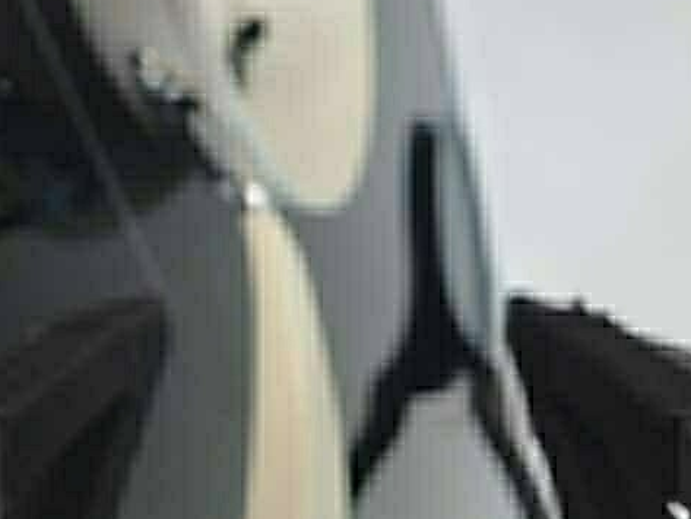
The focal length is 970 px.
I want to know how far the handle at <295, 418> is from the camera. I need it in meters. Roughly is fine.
Its depth is about 0.19 meters.

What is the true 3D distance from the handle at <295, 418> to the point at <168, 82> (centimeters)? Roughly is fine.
Looks like 10 centimeters.

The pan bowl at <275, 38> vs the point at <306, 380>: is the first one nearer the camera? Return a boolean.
False

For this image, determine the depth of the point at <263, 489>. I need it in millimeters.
Maybe 185 millimeters.

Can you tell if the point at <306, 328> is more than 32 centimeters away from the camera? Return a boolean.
False

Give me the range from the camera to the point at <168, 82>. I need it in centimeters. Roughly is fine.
Around 25 centimeters.

